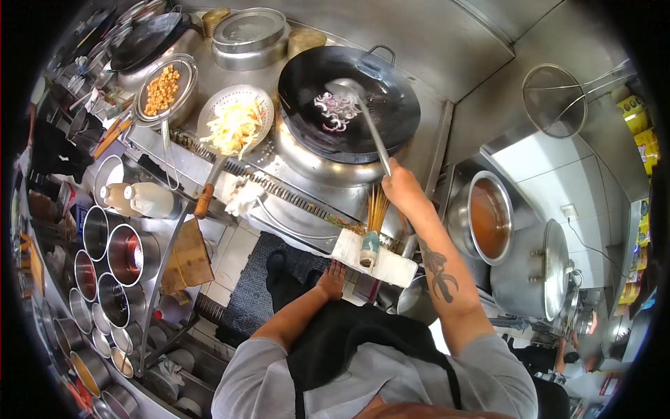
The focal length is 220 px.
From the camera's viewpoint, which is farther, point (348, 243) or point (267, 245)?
point (267, 245)

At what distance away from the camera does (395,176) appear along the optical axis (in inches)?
16.33

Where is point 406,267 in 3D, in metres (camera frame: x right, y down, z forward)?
(0.229, 0.176, 0.664)

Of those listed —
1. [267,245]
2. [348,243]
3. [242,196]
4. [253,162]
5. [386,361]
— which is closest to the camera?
[386,361]

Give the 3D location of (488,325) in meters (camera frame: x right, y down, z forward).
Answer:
(0.254, 0.189, 0.256)

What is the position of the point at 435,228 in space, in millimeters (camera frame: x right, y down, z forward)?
(179, 27, 362)

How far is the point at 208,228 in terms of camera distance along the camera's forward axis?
3.301 feet

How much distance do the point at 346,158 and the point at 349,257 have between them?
289mm

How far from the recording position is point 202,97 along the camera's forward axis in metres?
0.593

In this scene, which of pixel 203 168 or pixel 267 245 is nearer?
pixel 203 168

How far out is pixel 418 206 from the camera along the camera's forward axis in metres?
0.378

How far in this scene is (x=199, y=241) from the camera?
77.3 centimetres

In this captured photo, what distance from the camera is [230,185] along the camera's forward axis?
22.98 inches

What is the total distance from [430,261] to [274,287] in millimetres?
863

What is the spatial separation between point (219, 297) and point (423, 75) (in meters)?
1.729

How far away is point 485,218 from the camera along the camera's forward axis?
2.462 feet

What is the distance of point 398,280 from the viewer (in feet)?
2.130

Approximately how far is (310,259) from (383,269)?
0.842 m

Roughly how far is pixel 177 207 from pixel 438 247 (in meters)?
0.685

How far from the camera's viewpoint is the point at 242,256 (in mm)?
1247

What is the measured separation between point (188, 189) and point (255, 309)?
0.921m

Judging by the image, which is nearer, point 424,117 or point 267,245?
point 424,117

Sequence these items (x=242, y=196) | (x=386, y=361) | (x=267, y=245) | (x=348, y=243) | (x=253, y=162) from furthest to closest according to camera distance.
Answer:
(x=267, y=245)
(x=253, y=162)
(x=348, y=243)
(x=242, y=196)
(x=386, y=361)
